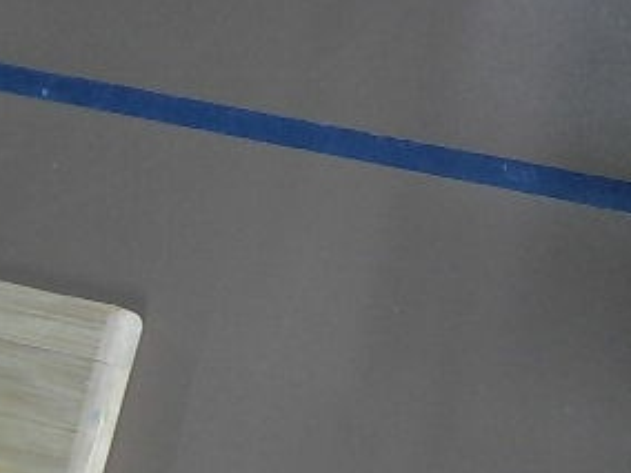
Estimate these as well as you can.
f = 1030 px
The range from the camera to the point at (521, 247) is 328 millimetres.
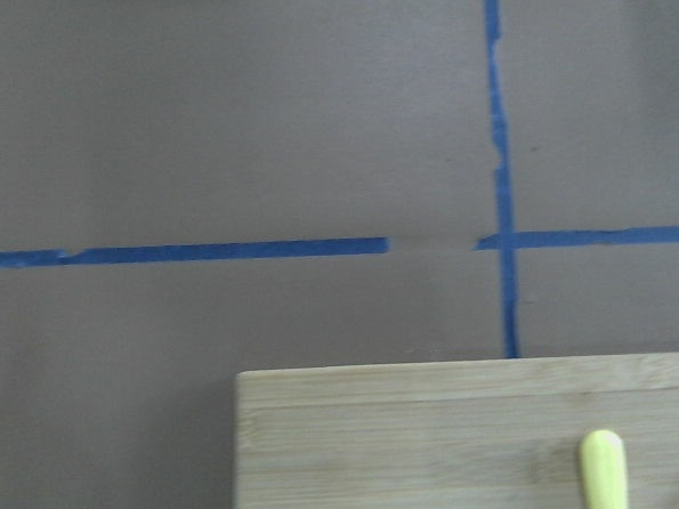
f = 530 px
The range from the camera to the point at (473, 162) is 332 millimetres.
